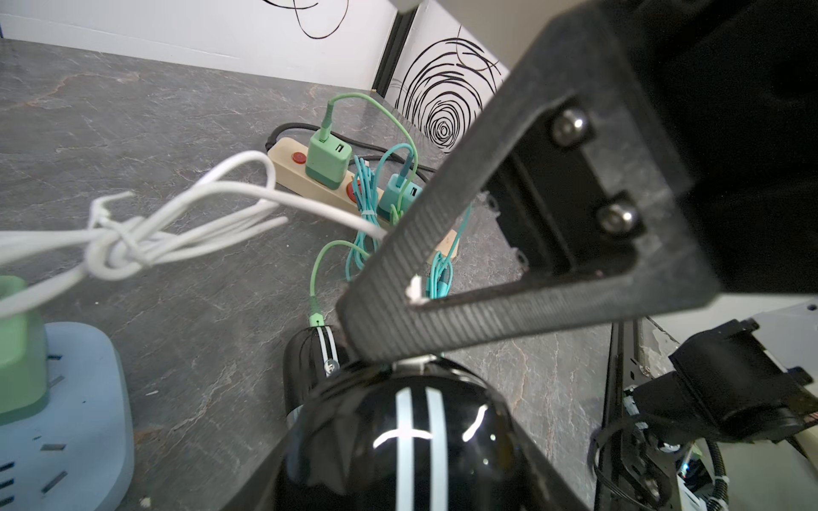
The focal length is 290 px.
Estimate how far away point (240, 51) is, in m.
0.493
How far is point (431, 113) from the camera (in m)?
0.733
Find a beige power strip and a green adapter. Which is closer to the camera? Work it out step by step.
Beige power strip: pixel (291, 171), depth ~ 32.7 cm
Green adapter: pixel (330, 153), depth ~ 29.7 cm
Comparison: 29.7 < 32.7
Closer: green adapter
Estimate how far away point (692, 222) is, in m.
0.059
